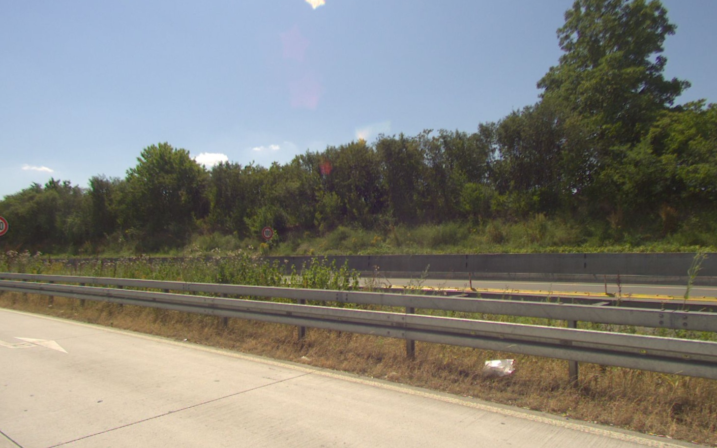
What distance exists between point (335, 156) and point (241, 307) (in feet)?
78.8

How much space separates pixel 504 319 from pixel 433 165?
2045cm

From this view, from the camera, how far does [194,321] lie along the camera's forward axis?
9.42 meters

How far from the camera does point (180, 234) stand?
38.1 m

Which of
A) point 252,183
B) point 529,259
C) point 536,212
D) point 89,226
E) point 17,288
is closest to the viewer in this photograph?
point 17,288

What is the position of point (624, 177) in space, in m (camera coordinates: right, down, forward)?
(10.97, -1.86, 20.77)

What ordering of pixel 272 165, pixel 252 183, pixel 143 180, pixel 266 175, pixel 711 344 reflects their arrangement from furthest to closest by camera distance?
pixel 143 180, pixel 252 183, pixel 266 175, pixel 272 165, pixel 711 344

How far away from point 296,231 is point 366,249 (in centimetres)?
696

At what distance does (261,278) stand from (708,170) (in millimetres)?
16344

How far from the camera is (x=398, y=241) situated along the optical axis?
25.2m

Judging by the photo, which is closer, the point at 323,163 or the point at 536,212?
the point at 536,212

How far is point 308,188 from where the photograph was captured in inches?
1275

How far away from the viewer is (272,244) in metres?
30.7

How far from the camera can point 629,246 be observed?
18572 mm

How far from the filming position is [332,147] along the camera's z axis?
1277 inches

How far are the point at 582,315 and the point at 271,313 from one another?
14.6 feet

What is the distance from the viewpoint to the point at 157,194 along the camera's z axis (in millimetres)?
40539

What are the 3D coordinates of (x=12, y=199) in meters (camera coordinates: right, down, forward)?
(-40.41, -2.72, 56.05)

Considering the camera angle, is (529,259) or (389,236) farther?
(389,236)

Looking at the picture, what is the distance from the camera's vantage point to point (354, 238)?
26.8m

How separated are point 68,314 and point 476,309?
10034 mm

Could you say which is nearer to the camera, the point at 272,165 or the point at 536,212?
the point at 536,212

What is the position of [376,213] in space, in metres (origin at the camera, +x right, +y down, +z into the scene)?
(1.05, -0.62, 29.32)
